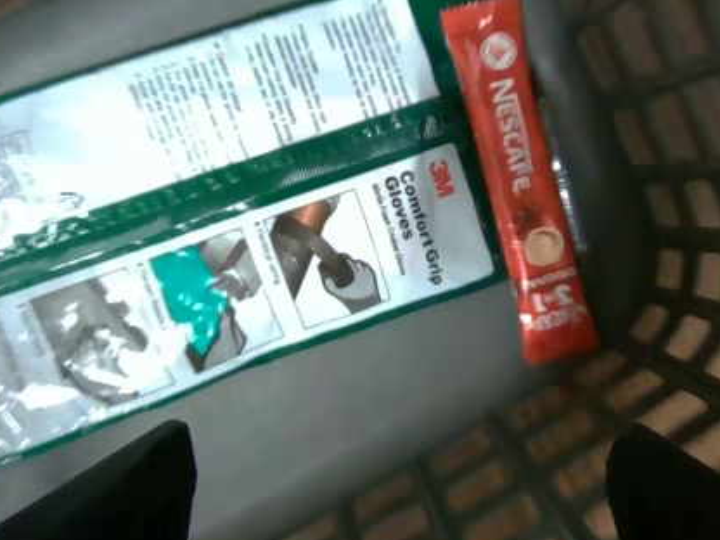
The point at (372, 329) is how far from the camera (cm)? Number only. -> 24.6
What's the camera depth reading for the point at (504, 438) (cm)? Number only. -> 23.1
Between the point at (260, 371) and the point at (591, 250), how far is it (cm)? Number only. -> 15.4
